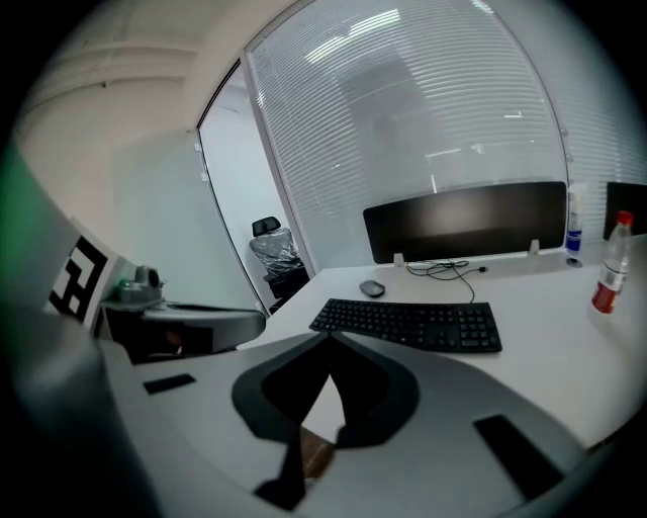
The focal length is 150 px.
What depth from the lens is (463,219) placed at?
0.40m

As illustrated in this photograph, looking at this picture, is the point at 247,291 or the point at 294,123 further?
the point at 247,291

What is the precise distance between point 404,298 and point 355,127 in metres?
0.64

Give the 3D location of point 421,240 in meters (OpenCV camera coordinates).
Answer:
(0.346, -0.067, 0.503)

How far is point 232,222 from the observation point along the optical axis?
154.5 centimetres

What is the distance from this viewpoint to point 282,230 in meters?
1.81

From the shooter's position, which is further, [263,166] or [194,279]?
[263,166]

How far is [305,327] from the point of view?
1.424 feet

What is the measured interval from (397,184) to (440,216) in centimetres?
18.9

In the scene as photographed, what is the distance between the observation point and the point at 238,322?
0.11m

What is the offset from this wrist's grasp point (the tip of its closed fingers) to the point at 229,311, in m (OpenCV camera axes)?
(-0.077, -0.007, 0.010)

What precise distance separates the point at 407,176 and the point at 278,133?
675 mm

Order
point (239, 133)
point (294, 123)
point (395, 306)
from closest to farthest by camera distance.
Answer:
point (395, 306) → point (294, 123) → point (239, 133)

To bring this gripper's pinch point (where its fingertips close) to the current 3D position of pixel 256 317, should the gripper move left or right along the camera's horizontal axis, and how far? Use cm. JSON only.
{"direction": "left", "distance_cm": 5.7}

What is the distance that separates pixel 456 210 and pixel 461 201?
0.112 ft

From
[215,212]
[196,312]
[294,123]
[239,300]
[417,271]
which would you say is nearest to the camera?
[196,312]

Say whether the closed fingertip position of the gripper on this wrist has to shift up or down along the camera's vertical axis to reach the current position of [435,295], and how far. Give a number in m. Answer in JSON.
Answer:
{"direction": "down", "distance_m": 0.051}

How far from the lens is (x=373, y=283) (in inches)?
20.08

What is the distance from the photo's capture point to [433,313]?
11.66 inches

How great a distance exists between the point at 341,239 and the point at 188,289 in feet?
4.50

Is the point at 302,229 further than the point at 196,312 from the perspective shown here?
Yes

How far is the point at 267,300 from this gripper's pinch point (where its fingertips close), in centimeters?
184.3

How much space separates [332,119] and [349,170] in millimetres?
237

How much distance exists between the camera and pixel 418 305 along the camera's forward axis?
1.102 ft

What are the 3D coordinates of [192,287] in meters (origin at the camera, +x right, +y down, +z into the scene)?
(-1.179, 0.258, 1.085)

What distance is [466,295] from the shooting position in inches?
12.44

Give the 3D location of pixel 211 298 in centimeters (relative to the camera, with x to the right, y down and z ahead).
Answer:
(-106.3, 37.5, 120.4)
